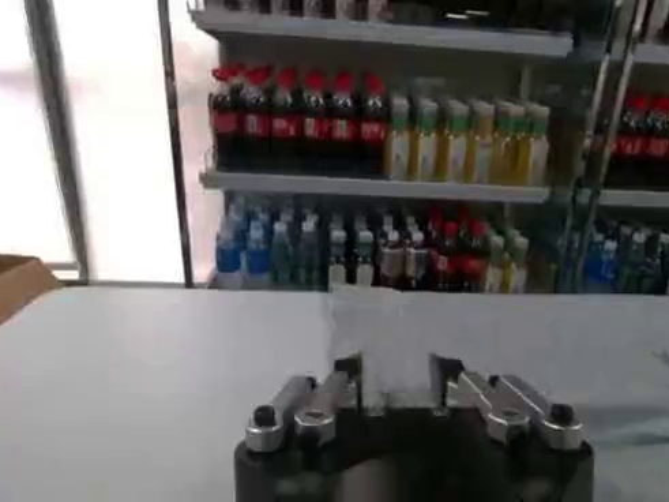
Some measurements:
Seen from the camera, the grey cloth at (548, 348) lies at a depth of 340 mm.
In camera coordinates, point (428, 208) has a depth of 1341 mm.
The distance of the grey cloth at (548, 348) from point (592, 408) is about 68 mm.
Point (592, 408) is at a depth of 276 mm.
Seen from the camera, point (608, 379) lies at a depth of 303 mm.
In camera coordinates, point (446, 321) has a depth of 374 mm.
